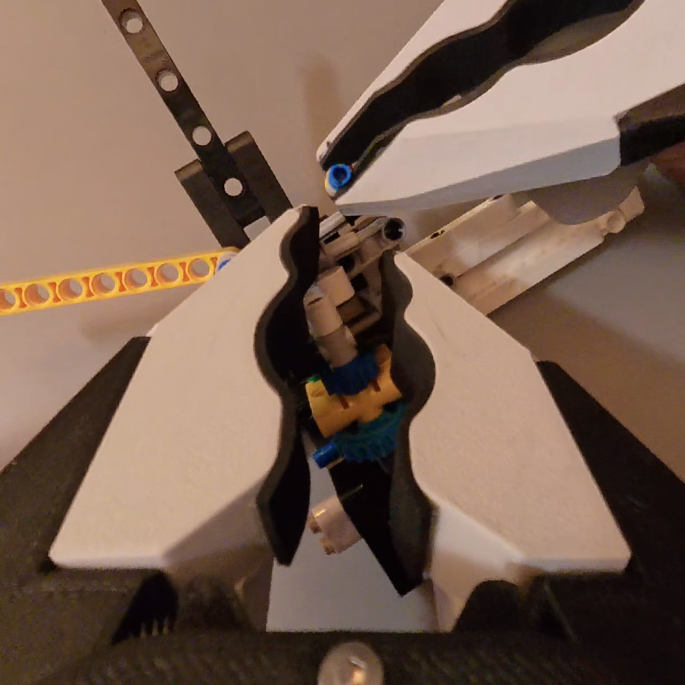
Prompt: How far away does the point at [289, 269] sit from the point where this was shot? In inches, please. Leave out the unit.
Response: 4.3

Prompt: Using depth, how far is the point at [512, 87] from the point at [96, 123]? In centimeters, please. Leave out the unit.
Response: 16.8

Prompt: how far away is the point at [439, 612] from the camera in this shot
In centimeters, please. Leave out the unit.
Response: 17.5

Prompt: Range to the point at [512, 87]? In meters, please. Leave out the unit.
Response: 0.108

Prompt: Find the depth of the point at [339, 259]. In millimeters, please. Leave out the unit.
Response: 143

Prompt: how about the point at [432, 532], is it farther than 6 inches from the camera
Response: No.

